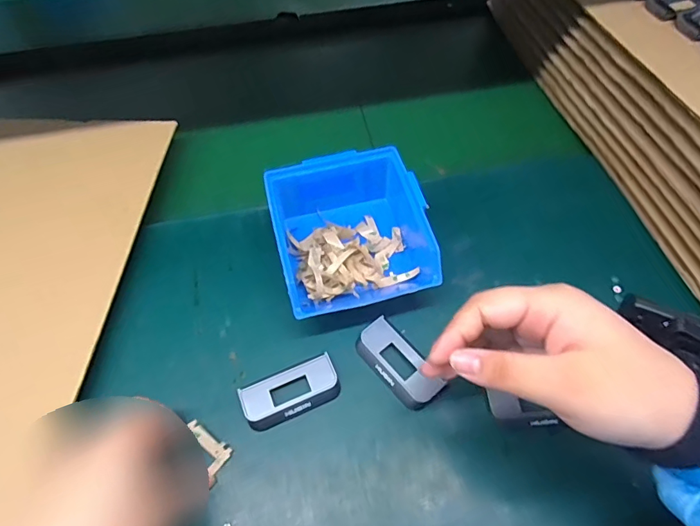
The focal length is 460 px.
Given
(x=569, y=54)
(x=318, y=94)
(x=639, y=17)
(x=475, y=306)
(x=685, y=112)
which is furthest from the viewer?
(x=318, y=94)

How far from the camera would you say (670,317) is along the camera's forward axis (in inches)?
10.65

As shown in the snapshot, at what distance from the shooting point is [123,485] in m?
0.300

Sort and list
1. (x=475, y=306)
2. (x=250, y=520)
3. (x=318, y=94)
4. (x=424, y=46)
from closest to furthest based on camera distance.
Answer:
1. (x=475, y=306)
2. (x=250, y=520)
3. (x=424, y=46)
4. (x=318, y=94)

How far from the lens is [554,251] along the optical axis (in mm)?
425

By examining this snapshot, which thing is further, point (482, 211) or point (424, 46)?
point (424, 46)

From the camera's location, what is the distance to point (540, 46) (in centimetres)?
54.4

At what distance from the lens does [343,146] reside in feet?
1.732

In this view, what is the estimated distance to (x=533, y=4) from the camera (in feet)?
1.774

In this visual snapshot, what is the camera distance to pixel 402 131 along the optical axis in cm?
53.6

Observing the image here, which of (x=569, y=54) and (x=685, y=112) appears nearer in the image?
(x=685, y=112)

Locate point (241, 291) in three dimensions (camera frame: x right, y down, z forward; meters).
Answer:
(-0.096, 0.025, 0.410)

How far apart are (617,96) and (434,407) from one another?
346 mm

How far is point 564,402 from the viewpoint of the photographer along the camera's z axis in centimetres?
22.4

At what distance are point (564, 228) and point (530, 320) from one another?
0.222 m

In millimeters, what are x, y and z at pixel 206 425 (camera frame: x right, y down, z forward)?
(-107, 121, 347)

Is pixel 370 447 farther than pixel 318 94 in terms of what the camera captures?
No

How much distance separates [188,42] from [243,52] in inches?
3.46

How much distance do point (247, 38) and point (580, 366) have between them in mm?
748

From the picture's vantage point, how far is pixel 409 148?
0.519m

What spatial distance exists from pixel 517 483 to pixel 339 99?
0.677 meters

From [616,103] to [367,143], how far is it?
0.254 meters

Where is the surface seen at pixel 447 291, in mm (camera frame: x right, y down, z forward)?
(87, 26, 410)
